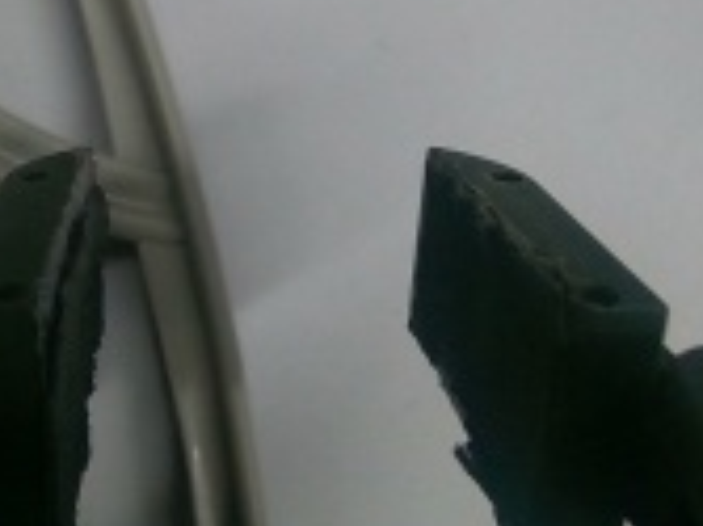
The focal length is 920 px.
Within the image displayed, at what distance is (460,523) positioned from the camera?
0.491ft

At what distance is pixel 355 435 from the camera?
5.59 inches

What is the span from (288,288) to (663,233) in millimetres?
77

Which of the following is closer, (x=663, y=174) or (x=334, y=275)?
(x=334, y=275)

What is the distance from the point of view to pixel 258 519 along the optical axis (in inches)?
5.13

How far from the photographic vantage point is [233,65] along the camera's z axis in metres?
0.137

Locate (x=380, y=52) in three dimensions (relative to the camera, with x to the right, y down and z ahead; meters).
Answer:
(0.004, -0.035, 0.151)

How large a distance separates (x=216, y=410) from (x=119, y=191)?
33 mm

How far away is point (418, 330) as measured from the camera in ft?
0.341

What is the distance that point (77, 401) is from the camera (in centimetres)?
8.3

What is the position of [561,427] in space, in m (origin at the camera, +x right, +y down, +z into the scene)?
(0.016, 0.013, 0.079)

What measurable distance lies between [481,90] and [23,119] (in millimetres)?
79

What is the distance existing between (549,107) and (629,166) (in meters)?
0.020

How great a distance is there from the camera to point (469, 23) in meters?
0.161

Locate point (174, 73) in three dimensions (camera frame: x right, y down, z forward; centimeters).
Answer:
(-2.6, -2.8, 13.2)

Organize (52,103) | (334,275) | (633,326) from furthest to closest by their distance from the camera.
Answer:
(334,275)
(52,103)
(633,326)

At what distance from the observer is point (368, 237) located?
14.7cm

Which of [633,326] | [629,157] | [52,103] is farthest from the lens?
[629,157]

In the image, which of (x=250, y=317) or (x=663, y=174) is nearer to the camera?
(x=250, y=317)

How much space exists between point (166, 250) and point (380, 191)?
0.127ft

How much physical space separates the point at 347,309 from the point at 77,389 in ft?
0.214

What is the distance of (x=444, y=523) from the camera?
0.148 metres

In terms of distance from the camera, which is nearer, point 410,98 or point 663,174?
point 410,98
